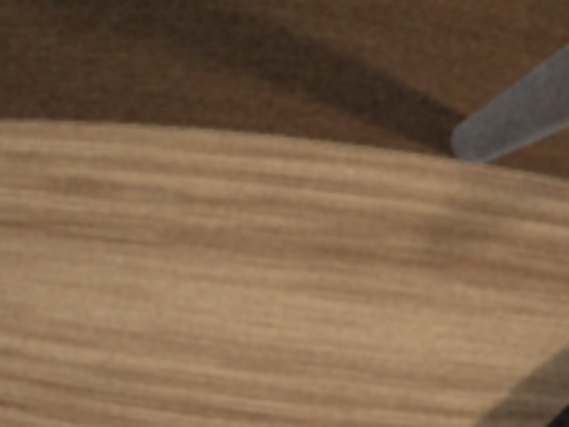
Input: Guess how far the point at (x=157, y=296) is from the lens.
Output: 19.8 cm
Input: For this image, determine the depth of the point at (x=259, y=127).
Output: 115.9 cm
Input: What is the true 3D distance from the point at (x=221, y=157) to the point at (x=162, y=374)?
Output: 7.7 cm
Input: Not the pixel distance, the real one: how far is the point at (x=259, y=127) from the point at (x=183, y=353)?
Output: 98.6 cm
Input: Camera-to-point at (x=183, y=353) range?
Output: 19.7 cm
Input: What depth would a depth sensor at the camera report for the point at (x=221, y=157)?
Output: 20.0 cm
